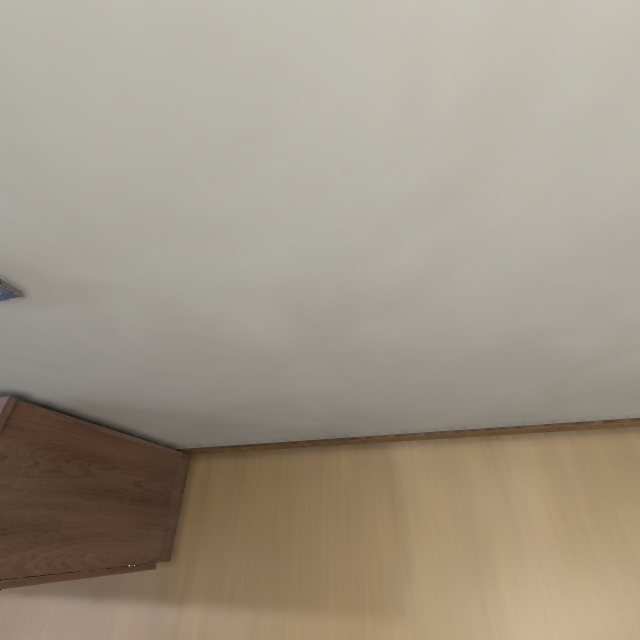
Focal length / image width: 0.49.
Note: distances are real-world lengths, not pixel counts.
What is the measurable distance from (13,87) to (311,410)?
0.885m

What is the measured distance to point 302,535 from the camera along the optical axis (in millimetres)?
1200

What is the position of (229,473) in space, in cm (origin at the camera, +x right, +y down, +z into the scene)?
(-38.4, 65.2, 139.7)

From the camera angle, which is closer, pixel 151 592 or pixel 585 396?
pixel 585 396

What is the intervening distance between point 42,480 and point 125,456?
0.903 feet

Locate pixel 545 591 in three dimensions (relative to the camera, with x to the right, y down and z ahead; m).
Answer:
(0.652, 0.785, 0.952)

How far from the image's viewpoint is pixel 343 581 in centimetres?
109.5

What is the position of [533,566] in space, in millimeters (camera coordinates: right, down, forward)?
(640, 739, 986)

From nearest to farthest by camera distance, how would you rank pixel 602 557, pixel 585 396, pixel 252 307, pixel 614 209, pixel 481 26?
pixel 481 26, pixel 614 209, pixel 252 307, pixel 585 396, pixel 602 557

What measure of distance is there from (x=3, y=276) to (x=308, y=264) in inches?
17.38

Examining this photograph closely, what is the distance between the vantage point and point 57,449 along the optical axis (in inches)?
37.20

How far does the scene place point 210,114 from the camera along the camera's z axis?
0.290 m

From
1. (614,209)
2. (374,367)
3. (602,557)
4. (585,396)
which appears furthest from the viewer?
(602,557)

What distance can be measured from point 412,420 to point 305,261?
2.679 feet

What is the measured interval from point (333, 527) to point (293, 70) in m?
1.324

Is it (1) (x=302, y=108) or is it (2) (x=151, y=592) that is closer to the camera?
(1) (x=302, y=108)

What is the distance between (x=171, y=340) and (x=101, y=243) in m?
0.252

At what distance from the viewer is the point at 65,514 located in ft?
3.081

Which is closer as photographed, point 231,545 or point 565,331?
point 565,331

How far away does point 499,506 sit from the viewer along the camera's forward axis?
108.4cm

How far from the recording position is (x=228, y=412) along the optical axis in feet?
3.309

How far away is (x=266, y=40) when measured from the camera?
0.247 meters

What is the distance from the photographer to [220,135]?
0.306 m
